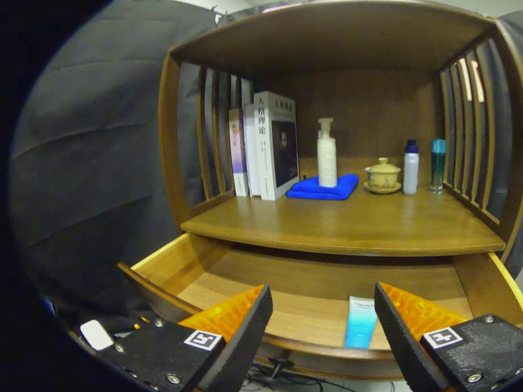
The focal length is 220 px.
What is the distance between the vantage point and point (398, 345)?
64mm

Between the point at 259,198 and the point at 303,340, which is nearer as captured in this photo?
the point at 303,340

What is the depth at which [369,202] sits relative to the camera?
37.1 cm

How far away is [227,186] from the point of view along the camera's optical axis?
1.725 ft

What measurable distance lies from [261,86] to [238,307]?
631mm

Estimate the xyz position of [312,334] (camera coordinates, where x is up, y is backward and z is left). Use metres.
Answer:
(-0.211, -0.227, -0.051)

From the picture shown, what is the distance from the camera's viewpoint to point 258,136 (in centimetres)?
44.0

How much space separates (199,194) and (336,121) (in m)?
0.732

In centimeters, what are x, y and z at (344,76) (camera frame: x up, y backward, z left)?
(36.5, -46.1, -19.5)

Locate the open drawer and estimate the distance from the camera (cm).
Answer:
(302, 292), 31.4 cm

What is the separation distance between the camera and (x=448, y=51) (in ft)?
0.681

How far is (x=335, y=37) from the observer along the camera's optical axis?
27.9 cm

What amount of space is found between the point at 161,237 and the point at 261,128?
0.812 metres

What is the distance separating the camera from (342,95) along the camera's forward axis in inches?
18.97

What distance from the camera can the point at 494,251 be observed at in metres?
0.141

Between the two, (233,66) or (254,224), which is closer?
(254,224)

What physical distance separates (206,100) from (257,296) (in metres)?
0.449

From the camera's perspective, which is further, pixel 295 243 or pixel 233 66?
pixel 233 66
